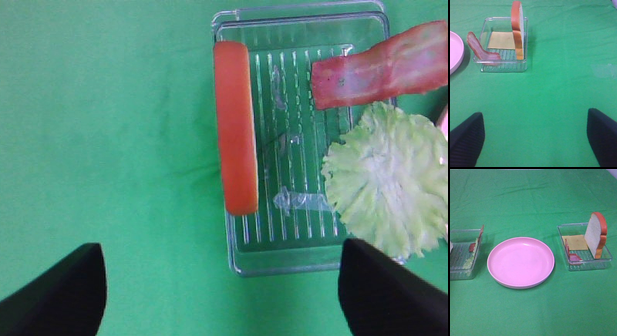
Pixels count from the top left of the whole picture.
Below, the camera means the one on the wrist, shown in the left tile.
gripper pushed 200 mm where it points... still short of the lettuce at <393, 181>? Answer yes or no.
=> No
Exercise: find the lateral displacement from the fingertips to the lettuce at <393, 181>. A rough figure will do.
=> It comes to 132 mm right.
